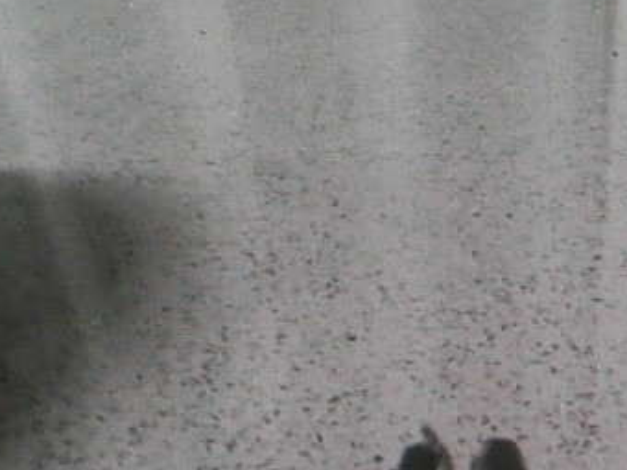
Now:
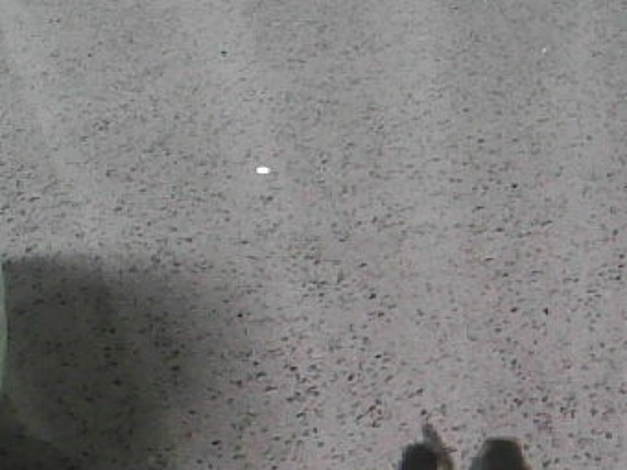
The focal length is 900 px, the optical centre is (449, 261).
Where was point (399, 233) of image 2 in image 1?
[366, 159]
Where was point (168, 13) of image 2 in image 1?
[151, 6]
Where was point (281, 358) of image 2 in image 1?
[238, 247]
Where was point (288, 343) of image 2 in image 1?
[247, 236]
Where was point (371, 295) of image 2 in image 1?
[335, 205]
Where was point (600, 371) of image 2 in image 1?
[561, 258]
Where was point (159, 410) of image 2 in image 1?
[108, 282]
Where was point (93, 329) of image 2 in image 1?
[47, 222]
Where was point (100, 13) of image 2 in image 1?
[84, 4]
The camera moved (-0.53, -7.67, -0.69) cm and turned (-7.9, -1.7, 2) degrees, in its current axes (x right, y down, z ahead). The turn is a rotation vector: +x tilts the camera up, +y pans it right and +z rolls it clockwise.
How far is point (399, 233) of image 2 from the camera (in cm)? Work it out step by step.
Same point in image 1: (366, 159)
Lens distortion: small
Corrected for the turn = (366, 159) rotated by (7.9, 1.7, -2) degrees = (385, 34)
Shift in y = 34 - 233 = -199 px
Pixels from centre = 34 - 261 = -227 px
Depth = (focal length * move down - pixels from centre * move ahead) / shift = (900 * (-7.67) - (-227) * (-0.69)) / (-199) = (-6903 - 156.63) / (-199) = -7059.63 / (-199) = 35.5 cm
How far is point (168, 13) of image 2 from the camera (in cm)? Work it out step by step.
Same point in image 1: (151, 6)
Lens distortion: small
Corrected for the turn = (151, 6) rotated by (7.9, 1.7, -2) degrees = (155, -120)
Shift in y = -120 - 13 = -133 px
Pixels from centre = -120 - 261 = -381 px
Depth = (focal length * move down - pixels from centre * move ahead) / shift = (900 * (-7.67) - (-381) * (-0.69)) / (-133) = (-6903 - 262.89) / (-133) = -7165.89 / (-133) = 53.9 cm
